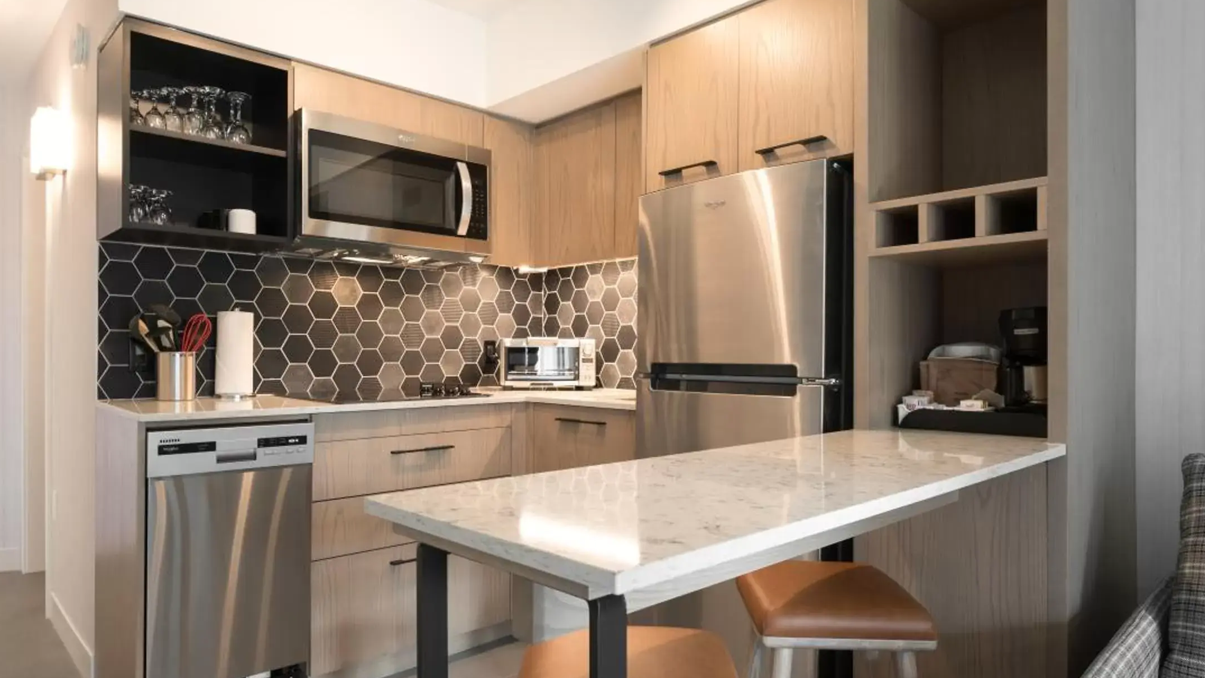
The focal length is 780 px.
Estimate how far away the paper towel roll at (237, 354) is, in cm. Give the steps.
Opposite edges: (234, 310), (234, 397)
Actual size ≈ 31.0 cm
Size in pixels = 397 - 310 = 87 px
Distance from the camera = focal length · actual size / size in pixels = 780 · 31.0 / 87 = 277.9 cm
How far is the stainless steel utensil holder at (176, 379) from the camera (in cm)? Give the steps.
Opposite edges: (176, 351), (176, 401)
Actual size ≈ 17.3 cm
Size in pixels = 401 - 351 = 50 px
Distance from the camera = focal length · actual size / size in pixels = 780 · 17.3 / 50 = 269.9 cm
